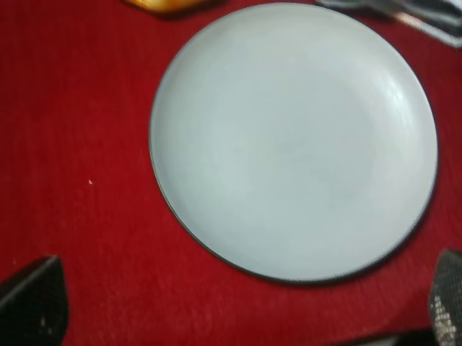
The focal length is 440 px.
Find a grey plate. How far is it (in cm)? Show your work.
Location: (289, 137)
Opposite edges: (162, 77), (426, 208)
Span in the image = sqrt((426 - 162)^2 + (208 - 77)^2) = 295 px
Physical span ≈ 22.3 cm
Distance = focal length * physical span / span in the image = 440 * 22.3 / 295 = 33.3 cm
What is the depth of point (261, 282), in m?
0.325
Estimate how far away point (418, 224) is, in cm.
34.5
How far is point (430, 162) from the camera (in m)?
0.337
